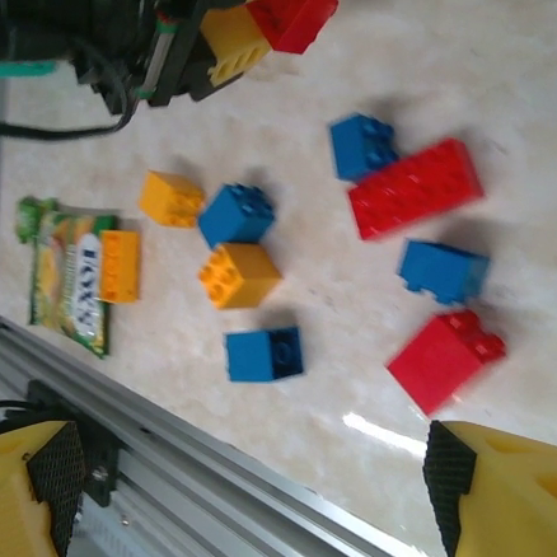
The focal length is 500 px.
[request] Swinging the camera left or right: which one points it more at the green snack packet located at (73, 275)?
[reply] Left
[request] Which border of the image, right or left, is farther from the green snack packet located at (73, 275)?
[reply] Right
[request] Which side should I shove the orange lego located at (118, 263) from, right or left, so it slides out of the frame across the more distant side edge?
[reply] Left
